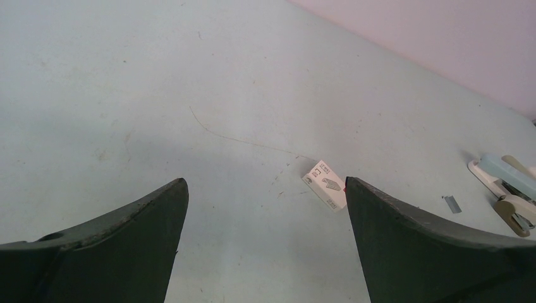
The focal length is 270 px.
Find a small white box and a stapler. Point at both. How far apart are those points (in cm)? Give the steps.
Small white box: pixel (324, 182), depth ≈ 30.4 cm
Stapler: pixel (509, 179), depth ≈ 44.4 cm
Difference across the image ≈ 33.5 cm
Depth difference = 44.4 − 30.4 = 14.0 cm
Total distance = √(difference across the image² + depth difference²) = √(33.5² + 14.0²) = 36.3 cm
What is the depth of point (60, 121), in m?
0.244
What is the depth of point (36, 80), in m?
0.257
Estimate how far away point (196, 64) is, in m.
0.354
